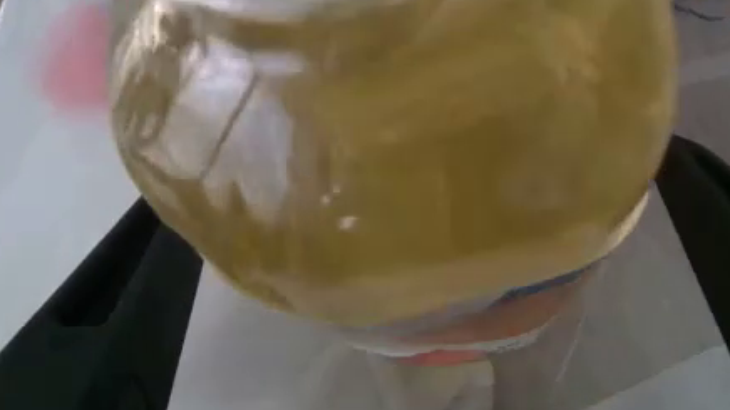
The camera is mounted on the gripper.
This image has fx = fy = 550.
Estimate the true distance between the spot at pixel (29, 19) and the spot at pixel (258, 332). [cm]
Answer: 20.0 centimeters or so.
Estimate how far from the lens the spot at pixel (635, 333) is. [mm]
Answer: It's 153 millimeters away.
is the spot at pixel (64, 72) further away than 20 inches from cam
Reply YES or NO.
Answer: NO
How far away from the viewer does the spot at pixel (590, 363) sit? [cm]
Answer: Approximately 15.3 centimeters.
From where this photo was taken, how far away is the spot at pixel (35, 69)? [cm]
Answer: Roughly 24.3 centimeters.
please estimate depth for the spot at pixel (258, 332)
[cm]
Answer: I'd estimate 16.0 centimeters.
